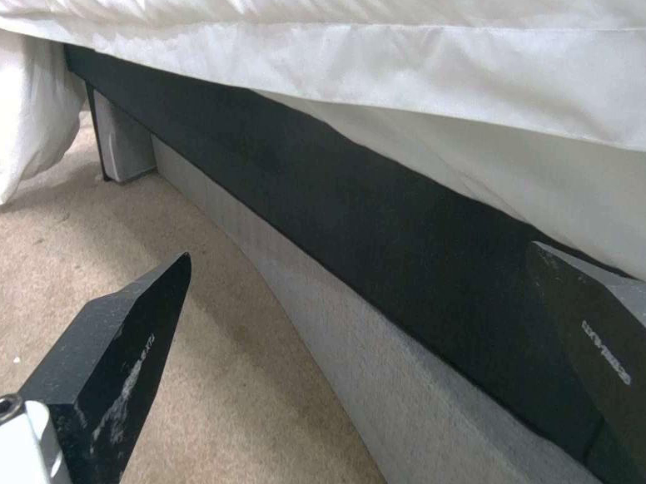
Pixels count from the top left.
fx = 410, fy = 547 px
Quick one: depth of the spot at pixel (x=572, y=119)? 18.3 centimeters
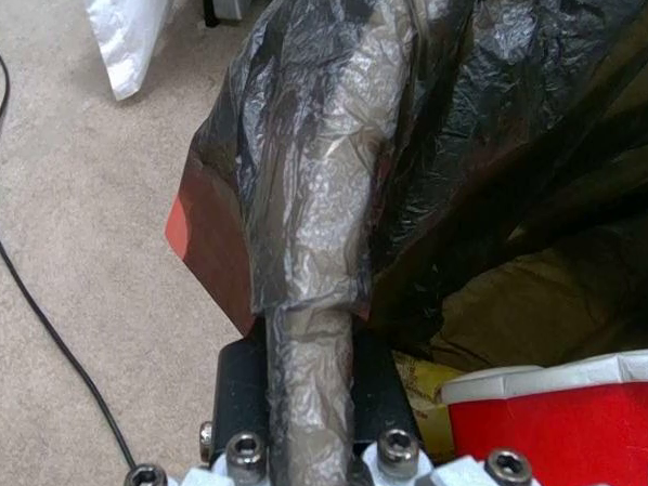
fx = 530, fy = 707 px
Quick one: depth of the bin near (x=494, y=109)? 15.7 centimeters
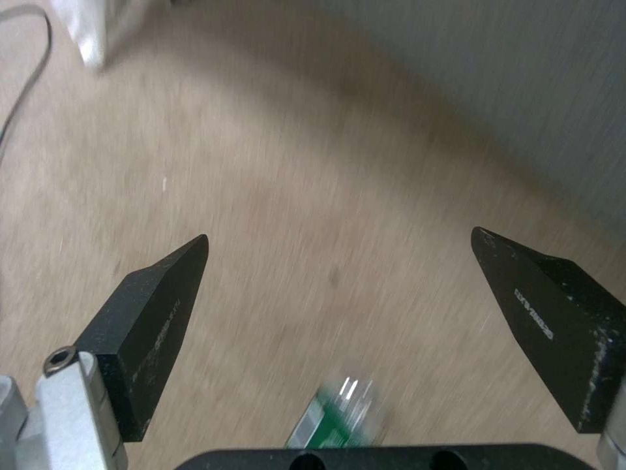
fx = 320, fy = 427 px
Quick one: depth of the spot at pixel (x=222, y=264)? 43.3 centimeters
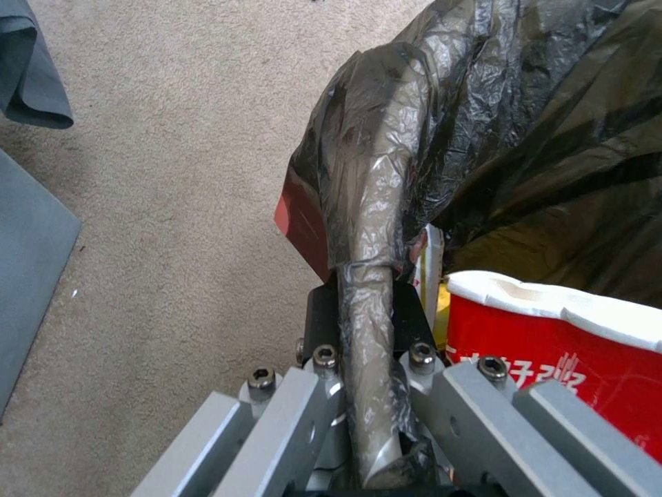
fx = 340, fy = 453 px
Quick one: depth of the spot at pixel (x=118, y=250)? 37.0 centimeters
